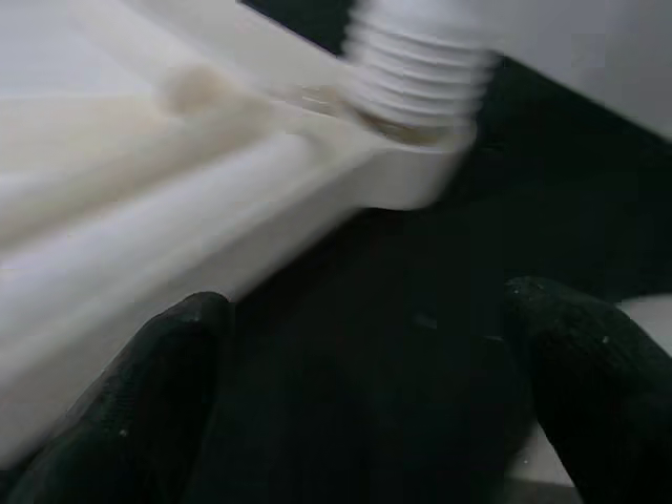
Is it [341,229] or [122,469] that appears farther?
[341,229]

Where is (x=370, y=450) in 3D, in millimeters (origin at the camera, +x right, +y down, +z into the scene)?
(9, 62, 132)

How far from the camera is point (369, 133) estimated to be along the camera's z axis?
0.170 metres

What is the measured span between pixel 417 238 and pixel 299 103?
0.079m

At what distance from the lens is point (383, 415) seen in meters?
0.140

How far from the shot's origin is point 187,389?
2.86 inches

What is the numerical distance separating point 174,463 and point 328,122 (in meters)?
0.135

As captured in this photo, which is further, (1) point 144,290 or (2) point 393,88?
(2) point 393,88

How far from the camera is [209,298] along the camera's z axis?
0.090m

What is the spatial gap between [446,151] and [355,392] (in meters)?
0.101

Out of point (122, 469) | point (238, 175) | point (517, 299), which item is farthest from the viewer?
point (238, 175)

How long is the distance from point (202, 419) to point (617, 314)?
76mm

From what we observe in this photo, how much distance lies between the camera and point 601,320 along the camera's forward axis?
0.235ft

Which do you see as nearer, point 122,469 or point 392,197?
point 122,469

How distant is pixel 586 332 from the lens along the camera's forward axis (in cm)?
7.0

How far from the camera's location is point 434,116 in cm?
16.1

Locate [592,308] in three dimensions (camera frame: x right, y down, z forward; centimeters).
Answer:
(4.4, 1.0, 7.5)

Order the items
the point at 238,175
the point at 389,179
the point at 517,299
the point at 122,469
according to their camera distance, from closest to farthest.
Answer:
the point at 122,469
the point at 517,299
the point at 238,175
the point at 389,179

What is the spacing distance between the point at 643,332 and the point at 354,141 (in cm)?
12.2

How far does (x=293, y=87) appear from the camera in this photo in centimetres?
17.5

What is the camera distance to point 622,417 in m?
0.062

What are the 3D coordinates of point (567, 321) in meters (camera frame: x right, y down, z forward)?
(0.039, 0.012, 0.074)
